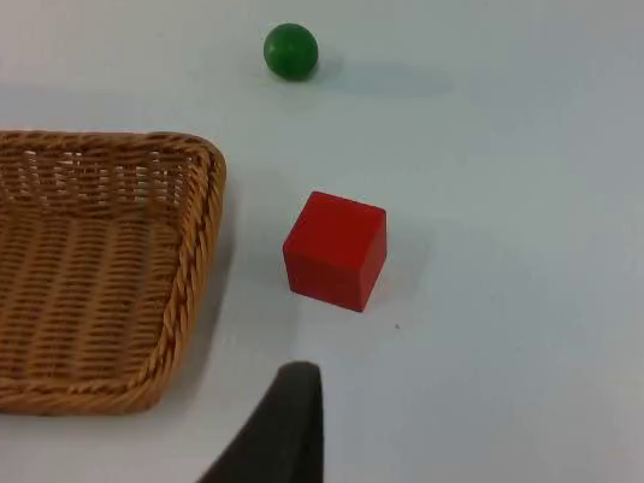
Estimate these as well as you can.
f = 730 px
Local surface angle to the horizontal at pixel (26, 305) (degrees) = 3
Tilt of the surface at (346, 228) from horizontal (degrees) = 1
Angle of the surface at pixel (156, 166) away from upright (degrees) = 22
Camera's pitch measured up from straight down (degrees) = 38
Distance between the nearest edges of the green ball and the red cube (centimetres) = 16
